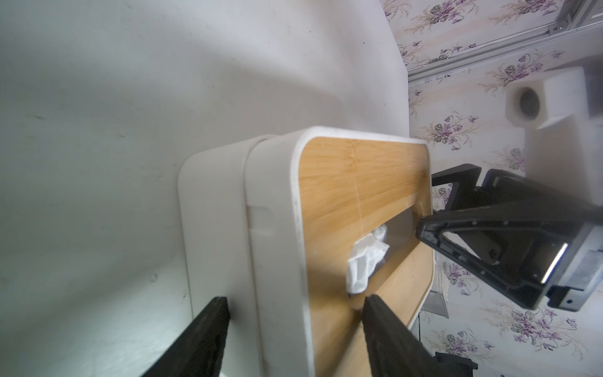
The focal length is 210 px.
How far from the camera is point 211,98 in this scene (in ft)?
0.447

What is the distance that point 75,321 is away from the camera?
86mm

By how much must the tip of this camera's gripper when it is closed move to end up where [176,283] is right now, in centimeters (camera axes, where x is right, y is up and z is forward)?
(-6.8, 0.0, 2.2)

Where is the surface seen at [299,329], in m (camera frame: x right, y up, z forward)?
(0.001, -0.046, 0.072)

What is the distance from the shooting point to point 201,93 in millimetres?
131

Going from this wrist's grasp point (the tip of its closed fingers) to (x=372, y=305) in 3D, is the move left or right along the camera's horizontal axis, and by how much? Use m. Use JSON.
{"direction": "right", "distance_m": 0.030}

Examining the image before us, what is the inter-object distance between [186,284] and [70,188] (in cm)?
6.9

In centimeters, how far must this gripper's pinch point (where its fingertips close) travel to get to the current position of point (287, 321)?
2.2

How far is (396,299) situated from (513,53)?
2.979ft

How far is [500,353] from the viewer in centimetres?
64.1

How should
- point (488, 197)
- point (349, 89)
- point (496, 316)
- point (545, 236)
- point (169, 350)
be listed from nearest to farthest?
point (169, 350) < point (545, 236) < point (488, 197) < point (349, 89) < point (496, 316)

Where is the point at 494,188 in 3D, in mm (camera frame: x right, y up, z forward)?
(186, -2, 199)

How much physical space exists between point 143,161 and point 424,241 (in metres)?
0.206

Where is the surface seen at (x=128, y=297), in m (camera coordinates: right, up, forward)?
(-0.080, -0.049, 0.100)

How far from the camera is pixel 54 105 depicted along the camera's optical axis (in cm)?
8.3

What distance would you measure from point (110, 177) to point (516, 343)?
1000 millimetres

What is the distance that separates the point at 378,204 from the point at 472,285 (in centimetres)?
81.9

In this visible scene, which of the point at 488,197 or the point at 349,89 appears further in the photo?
the point at 349,89

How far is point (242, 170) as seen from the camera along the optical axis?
79mm

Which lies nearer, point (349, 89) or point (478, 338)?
point (349, 89)

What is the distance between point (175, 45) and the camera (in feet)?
0.392

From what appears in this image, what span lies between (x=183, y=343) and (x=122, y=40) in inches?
4.95

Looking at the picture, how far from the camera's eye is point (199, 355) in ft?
0.228

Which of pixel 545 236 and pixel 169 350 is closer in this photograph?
pixel 169 350

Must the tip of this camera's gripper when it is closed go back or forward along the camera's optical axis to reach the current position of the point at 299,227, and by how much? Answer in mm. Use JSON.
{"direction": "back", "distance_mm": 27}

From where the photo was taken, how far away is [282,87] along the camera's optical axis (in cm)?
19.3

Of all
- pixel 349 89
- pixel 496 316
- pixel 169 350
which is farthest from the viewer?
pixel 496 316
